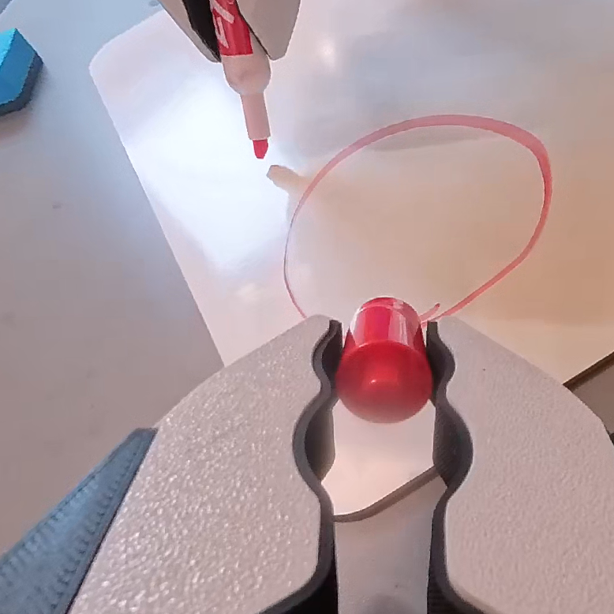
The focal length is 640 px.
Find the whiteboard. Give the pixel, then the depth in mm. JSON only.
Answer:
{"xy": [612, 119], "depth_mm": 213}

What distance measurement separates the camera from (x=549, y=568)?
6.8 centimetres

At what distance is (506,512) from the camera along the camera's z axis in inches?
3.00

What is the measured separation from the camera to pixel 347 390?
0.391 feet

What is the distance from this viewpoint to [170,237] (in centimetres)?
26.5

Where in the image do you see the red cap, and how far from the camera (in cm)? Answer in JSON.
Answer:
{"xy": [381, 369], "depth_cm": 11.5}

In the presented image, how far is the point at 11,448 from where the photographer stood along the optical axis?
228 mm

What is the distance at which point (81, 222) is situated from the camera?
295 millimetres
